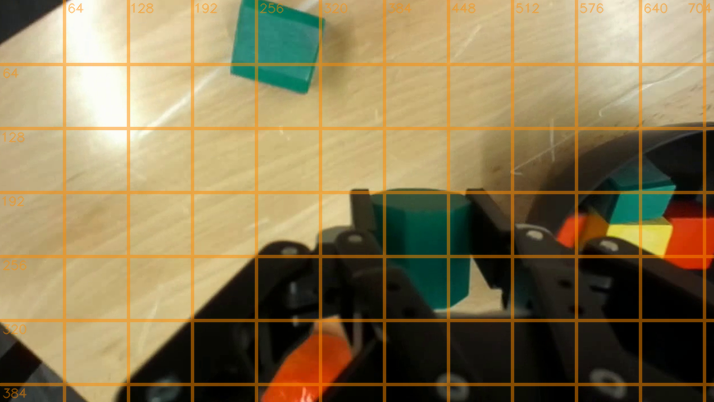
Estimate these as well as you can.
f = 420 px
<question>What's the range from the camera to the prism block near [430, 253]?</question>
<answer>That's 14.7 centimetres.</answer>
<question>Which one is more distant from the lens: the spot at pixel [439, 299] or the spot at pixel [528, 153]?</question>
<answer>The spot at pixel [528, 153] is farther.</answer>
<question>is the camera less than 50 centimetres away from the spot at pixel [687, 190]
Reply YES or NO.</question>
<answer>YES</answer>
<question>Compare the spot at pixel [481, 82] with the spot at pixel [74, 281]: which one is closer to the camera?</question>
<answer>It looks like the spot at pixel [481, 82] is nearer.</answer>
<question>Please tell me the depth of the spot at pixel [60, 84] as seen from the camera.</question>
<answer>About 23.4 centimetres from the camera.</answer>
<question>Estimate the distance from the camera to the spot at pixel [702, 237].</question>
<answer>I'd estimate 25.0 centimetres.</answer>
